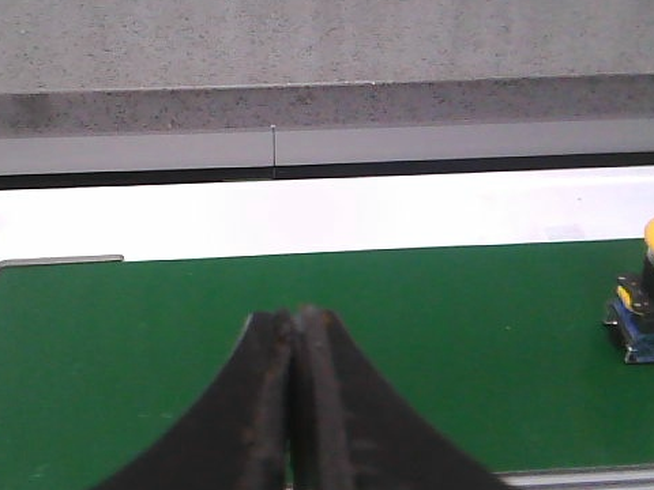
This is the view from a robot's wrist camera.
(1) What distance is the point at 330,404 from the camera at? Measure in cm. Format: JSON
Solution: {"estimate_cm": 8.5}
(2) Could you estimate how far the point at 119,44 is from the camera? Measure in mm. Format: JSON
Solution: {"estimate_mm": 563}
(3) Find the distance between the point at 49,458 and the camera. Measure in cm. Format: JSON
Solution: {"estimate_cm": 31.0}
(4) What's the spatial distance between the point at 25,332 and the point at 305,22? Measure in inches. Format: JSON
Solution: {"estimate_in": 14.7}
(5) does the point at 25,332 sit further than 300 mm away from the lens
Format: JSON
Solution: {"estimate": true}
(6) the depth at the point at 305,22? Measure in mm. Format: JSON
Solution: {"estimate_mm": 600}
